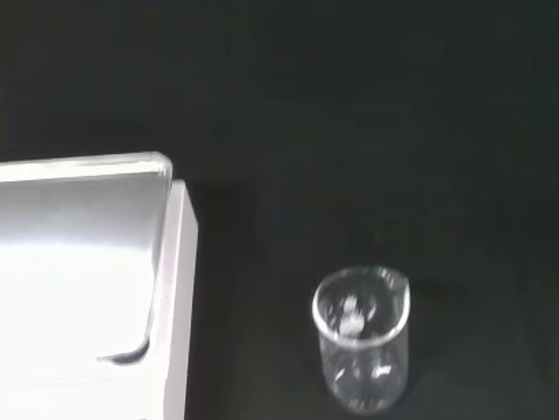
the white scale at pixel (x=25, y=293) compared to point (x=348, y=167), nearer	The white scale at pixel (x=25, y=293).
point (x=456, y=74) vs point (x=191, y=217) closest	Point (x=191, y=217).
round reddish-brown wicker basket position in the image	Not found.
